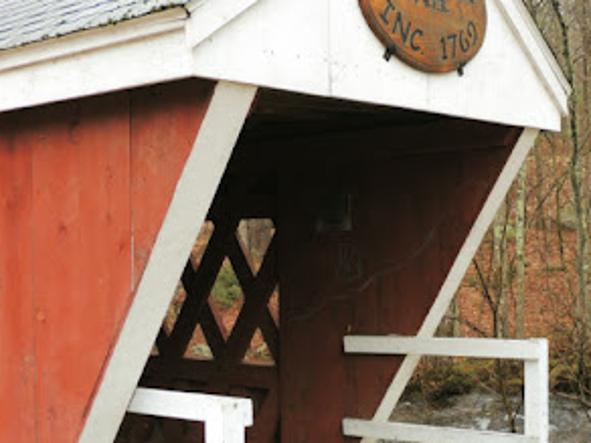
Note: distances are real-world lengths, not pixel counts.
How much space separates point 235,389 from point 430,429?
4.82 feet

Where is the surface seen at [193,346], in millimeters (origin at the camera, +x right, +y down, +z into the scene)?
(-1394, 1754, 12469)

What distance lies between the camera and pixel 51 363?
330 cm

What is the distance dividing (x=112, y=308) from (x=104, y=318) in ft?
0.19

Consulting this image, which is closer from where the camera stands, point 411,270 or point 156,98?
point 156,98

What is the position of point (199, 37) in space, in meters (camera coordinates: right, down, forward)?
(-0.28, -0.54, 2.66)

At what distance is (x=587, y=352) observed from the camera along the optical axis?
32.6ft

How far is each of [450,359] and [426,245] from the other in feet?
21.5

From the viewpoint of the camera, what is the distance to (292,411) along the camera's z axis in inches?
200

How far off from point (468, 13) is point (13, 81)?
1.78 m

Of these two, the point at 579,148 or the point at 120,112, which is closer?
the point at 120,112

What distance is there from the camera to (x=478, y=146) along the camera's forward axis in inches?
167

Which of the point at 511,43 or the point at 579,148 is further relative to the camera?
the point at 579,148

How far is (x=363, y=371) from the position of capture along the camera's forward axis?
474 cm

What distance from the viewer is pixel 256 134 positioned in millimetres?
5124

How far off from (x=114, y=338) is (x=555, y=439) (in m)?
6.61

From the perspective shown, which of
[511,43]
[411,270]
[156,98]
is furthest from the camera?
[411,270]

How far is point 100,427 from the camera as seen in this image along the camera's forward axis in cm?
315

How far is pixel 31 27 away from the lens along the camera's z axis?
11.4ft

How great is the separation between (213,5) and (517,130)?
1899 millimetres

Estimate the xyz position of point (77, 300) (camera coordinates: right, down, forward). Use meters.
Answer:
(-0.75, 0.28, 3.21)

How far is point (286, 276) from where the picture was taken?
5.17m

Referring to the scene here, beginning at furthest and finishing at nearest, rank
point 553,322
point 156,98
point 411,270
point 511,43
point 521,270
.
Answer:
point 553,322 > point 521,270 > point 411,270 > point 511,43 > point 156,98
